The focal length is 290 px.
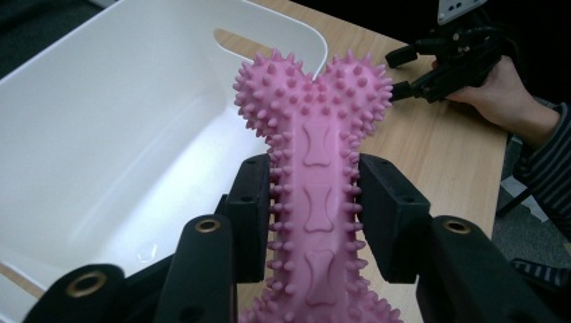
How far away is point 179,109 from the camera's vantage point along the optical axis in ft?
1.171

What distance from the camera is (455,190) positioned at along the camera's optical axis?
34.1 centimetres

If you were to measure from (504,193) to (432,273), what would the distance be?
1270 mm

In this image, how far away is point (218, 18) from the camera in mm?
276

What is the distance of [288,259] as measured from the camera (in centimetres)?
7.6

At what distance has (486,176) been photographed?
352 mm

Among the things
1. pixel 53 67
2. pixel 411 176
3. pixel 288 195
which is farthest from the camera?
pixel 411 176

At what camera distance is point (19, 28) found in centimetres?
136.7

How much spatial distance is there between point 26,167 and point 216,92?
20.2 centimetres

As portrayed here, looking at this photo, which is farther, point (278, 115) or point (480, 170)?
point (480, 170)

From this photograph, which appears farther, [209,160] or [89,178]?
[209,160]

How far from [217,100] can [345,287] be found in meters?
0.331

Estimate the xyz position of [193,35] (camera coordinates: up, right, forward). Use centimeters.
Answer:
(13.3, -9.7, 30.6)

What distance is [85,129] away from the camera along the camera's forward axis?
265 mm

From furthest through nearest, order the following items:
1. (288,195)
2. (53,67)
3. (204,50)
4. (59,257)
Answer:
(204,50) > (59,257) > (53,67) > (288,195)

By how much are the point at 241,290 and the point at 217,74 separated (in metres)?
0.237

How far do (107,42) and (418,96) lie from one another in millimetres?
336

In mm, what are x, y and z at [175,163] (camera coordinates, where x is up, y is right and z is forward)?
(-2, -125, 333)

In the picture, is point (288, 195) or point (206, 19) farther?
point (206, 19)

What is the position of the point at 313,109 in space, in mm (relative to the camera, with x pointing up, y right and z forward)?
(16, 8, 88)

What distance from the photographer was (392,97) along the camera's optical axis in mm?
383

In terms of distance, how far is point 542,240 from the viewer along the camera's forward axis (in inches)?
39.38

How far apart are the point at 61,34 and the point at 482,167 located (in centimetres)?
176.1
